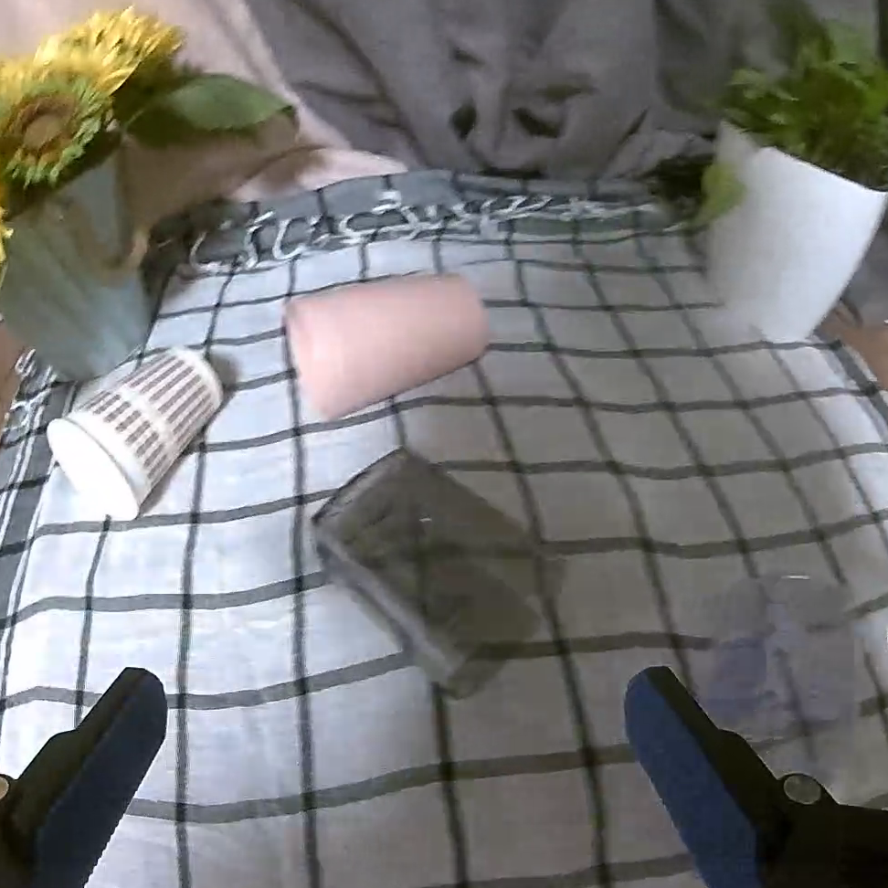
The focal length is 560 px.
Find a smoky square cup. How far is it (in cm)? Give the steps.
Position in the image: (433, 574)
Edge pixels: (353, 478), (522, 651)
Size in pixels = √((522 − 353)² + (651 − 478)²) = 242 px
Real size ≈ 11.0 cm
Depth = focal length × real size / size in pixels = 560 × 11.0 / 242 = 25.5 cm
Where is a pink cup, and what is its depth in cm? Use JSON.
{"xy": [388, 341], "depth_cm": 30.0}
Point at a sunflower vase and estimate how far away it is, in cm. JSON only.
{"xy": [64, 267], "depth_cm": 30.0}
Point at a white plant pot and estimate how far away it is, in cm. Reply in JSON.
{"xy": [789, 244], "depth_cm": 28.7}
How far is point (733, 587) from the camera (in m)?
0.251
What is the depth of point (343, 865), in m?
0.199
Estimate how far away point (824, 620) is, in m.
0.231
